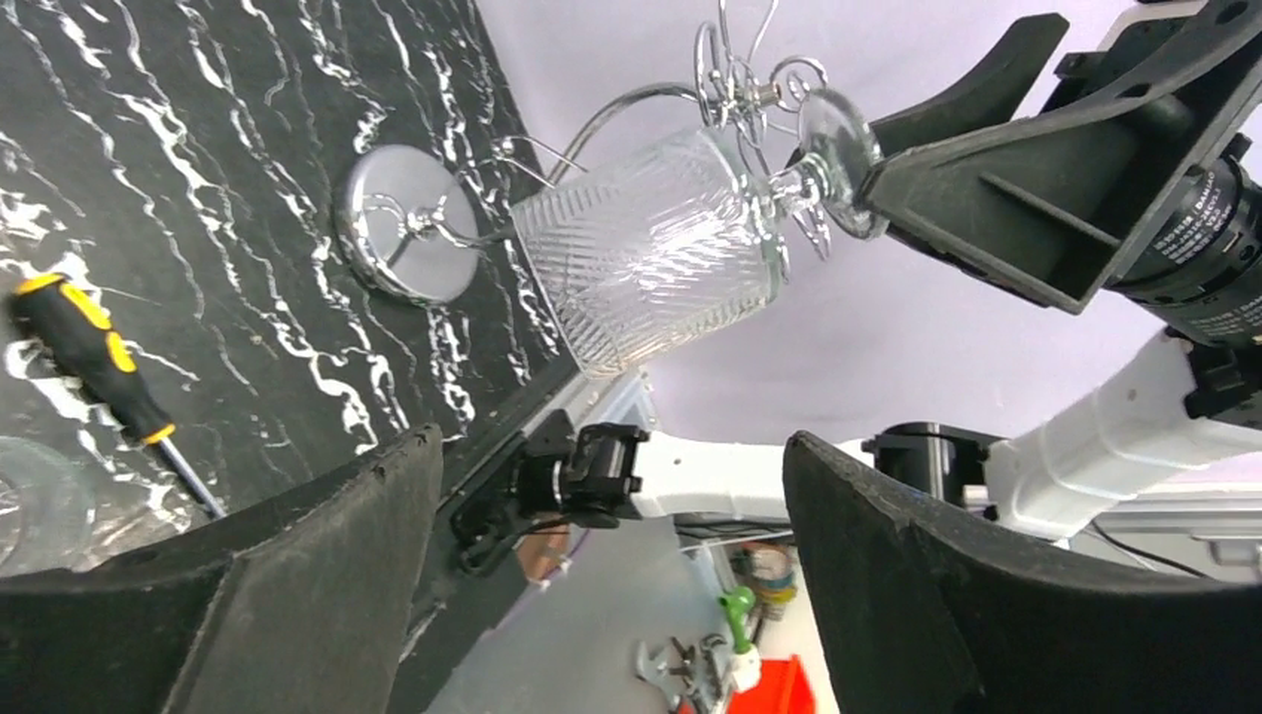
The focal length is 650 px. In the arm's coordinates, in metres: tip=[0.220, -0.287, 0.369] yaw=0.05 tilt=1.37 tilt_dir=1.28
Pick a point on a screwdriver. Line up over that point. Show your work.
Screwdriver: at (67, 320)
Going straight down, the gripper lands at: (27, 505)
Offset right in the picture ~ -0.011 m, after correcting for the viewing angle (in raw pixels, the point is right of the landing spot)
Offset up in the picture ~ 0.093 m
Picture right, in the arm's axes = (cos(yaw), sin(yaw)) = (cos(0.05), sin(0.05)) = (0.999, 0.050)
Picture up, in the arm's axes = (-sin(yaw), cos(yaw)) = (-0.050, 0.999)
Move = offset right * picture right + offset up * picture up = -0.011 * (0.999, 0.050) + 0.093 * (-0.050, 0.999) = (-0.016, 0.092) m
Goal = tip + move = (0.220, -0.287) + (-0.016, 0.092) = (0.204, -0.195) m
Distance to move = sqrt((-0.016)**2 + 0.092**2) = 0.093 m
Lined up before the move (within 0.02 m)? 0.093 >= 0.02, so no
